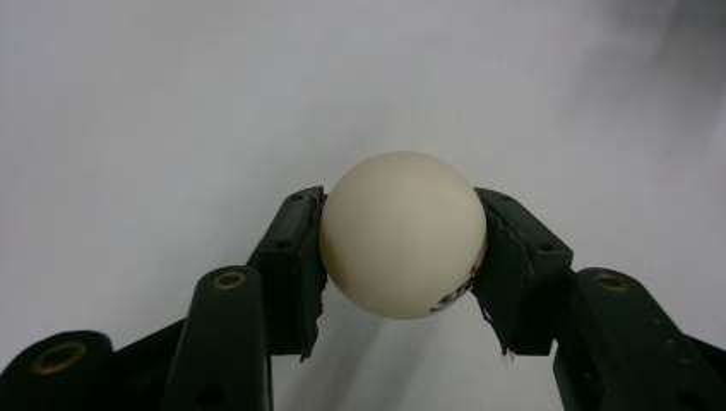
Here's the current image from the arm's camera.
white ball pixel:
(403, 235)
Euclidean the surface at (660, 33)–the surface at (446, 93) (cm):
14
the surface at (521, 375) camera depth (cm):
14
